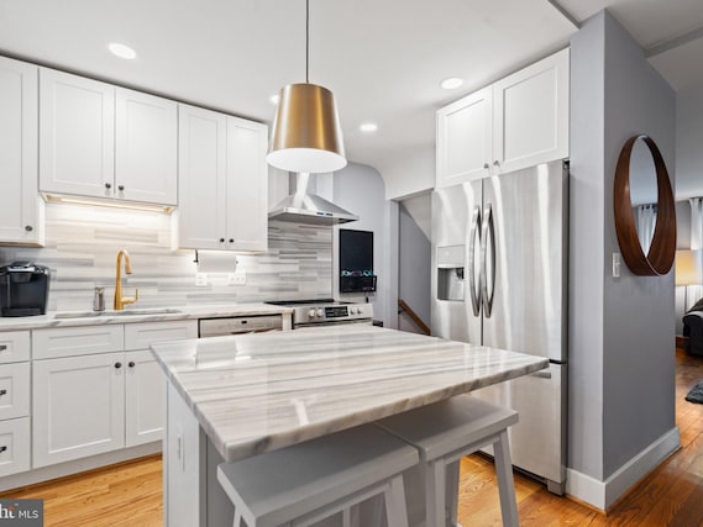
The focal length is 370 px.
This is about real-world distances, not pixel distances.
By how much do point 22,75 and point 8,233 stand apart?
98 centimetres

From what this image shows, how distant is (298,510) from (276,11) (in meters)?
2.14

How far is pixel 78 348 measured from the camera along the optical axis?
2.22 meters

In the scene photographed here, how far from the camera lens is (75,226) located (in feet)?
8.83

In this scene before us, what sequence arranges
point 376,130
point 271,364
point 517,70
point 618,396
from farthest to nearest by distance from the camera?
point 376,130 → point 517,70 → point 618,396 → point 271,364

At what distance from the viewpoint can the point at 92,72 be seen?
248 centimetres

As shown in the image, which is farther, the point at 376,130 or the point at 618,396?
the point at 376,130

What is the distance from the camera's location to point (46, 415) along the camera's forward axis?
213 centimetres

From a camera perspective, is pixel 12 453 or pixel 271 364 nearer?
pixel 271 364

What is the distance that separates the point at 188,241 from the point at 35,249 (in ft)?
3.14

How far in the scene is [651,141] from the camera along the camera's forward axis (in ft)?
7.41

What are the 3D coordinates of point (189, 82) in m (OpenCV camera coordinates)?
(-1.12, -1.26, 2.59)

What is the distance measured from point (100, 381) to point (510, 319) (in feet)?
8.28

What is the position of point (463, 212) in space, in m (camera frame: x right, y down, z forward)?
(0.77, -0.35, 2.56)

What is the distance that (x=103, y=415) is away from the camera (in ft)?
7.50

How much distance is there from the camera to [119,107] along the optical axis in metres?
2.60

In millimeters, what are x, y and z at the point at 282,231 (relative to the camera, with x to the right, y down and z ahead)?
(-696, -324, 3752)

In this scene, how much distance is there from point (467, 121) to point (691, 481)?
8.55 feet

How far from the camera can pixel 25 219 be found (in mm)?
2305

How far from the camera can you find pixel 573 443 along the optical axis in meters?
2.02

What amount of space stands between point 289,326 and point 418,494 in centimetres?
173

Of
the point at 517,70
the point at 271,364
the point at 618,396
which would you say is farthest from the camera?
the point at 517,70
